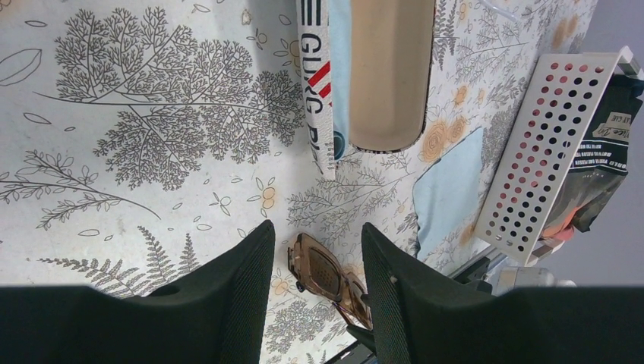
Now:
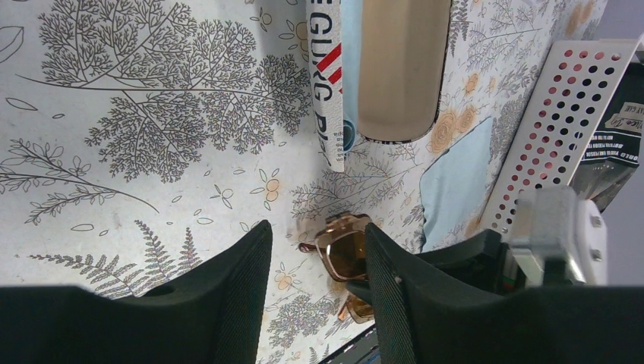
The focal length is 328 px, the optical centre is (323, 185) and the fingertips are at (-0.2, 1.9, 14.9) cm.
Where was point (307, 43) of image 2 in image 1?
[300, 60]
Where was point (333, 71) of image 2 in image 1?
[322, 86]
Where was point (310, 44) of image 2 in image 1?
[302, 61]
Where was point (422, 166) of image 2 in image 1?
[414, 175]
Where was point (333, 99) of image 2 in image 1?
[324, 112]
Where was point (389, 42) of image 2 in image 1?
[377, 57]
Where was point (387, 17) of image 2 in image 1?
[375, 35]
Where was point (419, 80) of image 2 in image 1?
[406, 92]
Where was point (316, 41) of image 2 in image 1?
[307, 59]
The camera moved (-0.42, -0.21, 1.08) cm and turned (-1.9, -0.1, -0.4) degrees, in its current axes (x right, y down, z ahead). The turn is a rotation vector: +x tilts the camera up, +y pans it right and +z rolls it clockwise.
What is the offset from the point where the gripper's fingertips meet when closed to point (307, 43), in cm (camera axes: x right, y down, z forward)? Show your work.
In image 1: (300, 60)
Lens distortion: small
Without the rotation = (300, 60) rotated by (1.9, 0.1, 0.4) degrees = (301, 47)
Shift in x = 301 − 307 = -6 px, too small to triangulate
Depth ≈ 15.1 cm
Right of the camera = (x − centre x) × depth / focal length = (307 − 323) × 15.1 / 328 = -0.7 cm
Down from the camera = (y − centre y) × depth / focal length = (43 − 185) × 15.1 / 328 = -6.5 cm
From the fingertips = (right, down, depth) − fingertips = (-0.7, -6.5, 15.1) − (-0.2, 1.9, 14.9) = (-0.5, -8.4, 0.2) cm
Would the fingertips close on that exact spot? no
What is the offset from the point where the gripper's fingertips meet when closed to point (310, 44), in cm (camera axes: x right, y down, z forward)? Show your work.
In image 1: (302, 61)
Lens distortion: small
Without the rotation = (302, 61) rotated by (1.9, 0.1, 0.4) degrees = (303, 48)
Shift in x = 303 − 310 = -7 px, too small to triangulate
Depth ≈ 14.6 cm
Right of the camera = (x − centre x) × depth / focal length = (310 − 323) × 14.6 / 328 = -0.6 cm
Down from the camera = (y − centre y) × depth / focal length = (44 − 185) × 14.6 / 328 = -6.3 cm
From the fingertips = (right, down, depth) − fingertips = (-0.6, -6.3, 14.6) − (-0.2, 1.9, 14.9) = (-0.4, -8.2, -0.3) cm
Would the fingertips close on that exact spot? no
